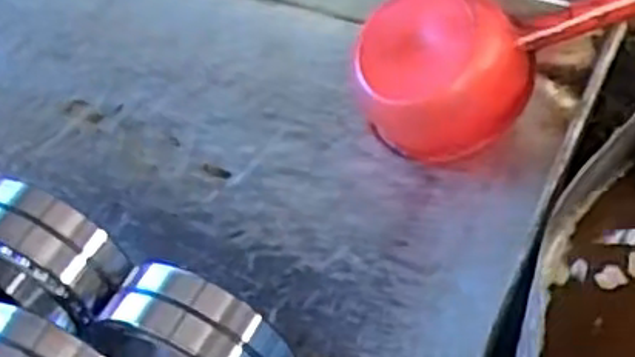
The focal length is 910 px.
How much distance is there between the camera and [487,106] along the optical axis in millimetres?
880

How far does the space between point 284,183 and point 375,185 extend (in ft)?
0.305

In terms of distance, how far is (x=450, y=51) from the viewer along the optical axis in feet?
2.821

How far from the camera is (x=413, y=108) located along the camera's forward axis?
34.55 inches

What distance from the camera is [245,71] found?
101.1cm

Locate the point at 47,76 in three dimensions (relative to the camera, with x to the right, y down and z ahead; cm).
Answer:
(-30.3, -11.5, 100.9)

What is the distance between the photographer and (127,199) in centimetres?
90.5

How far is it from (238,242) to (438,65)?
257 millimetres

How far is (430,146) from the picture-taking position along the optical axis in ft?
2.941

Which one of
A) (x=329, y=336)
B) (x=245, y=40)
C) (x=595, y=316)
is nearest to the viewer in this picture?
(x=595, y=316)

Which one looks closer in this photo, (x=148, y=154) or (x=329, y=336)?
(x=329, y=336)

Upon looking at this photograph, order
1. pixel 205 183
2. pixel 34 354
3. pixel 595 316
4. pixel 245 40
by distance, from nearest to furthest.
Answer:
pixel 595 316 → pixel 34 354 → pixel 205 183 → pixel 245 40

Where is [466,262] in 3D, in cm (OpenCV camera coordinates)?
(14.0, 7.9, 86.7)

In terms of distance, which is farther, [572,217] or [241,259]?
[241,259]

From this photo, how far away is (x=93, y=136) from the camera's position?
3.106 feet

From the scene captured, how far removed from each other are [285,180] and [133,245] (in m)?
0.168

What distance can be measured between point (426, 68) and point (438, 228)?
0.154 m

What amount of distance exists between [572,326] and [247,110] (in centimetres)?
48.9

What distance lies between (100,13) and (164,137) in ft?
0.648

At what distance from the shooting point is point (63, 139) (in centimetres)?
95.1

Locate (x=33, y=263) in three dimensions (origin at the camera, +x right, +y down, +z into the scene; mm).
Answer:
(-228, 69, 718)

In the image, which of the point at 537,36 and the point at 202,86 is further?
the point at 202,86

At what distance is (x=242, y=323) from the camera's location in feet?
2.268
